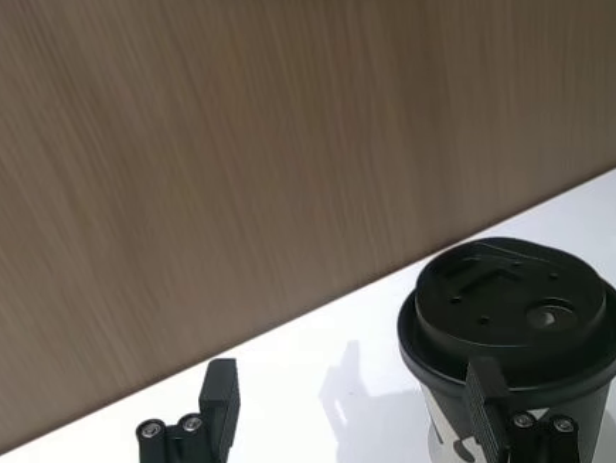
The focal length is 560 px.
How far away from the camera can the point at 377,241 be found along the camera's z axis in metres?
0.434

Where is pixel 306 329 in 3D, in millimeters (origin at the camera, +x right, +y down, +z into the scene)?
(-1, 74, 422)

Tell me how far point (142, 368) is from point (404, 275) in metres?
0.213

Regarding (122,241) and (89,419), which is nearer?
(122,241)

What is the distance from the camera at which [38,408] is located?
37.4cm

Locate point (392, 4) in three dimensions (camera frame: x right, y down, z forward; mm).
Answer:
(55, -145, 365)

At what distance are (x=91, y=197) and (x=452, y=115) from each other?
257 mm

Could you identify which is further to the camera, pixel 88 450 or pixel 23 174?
pixel 88 450

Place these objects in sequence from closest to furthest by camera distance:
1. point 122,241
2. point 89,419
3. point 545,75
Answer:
1. point 122,241
2. point 89,419
3. point 545,75

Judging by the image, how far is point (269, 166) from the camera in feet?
1.228

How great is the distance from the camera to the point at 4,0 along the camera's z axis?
0.286 meters

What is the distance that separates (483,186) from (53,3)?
0.327m

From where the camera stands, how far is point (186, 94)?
336 mm

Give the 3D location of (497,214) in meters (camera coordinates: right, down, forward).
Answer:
(0.164, -0.014, 0.477)

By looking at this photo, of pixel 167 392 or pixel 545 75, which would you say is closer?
pixel 167 392

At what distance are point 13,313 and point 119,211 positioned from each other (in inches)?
3.53

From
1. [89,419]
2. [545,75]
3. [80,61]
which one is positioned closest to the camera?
[80,61]

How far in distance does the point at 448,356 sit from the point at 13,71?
0.259 meters

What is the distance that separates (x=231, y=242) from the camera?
1.261ft

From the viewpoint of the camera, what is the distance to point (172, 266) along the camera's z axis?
37.3 cm

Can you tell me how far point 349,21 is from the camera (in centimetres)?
35.8

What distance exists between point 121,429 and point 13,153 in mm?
192

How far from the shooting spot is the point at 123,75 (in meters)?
0.320
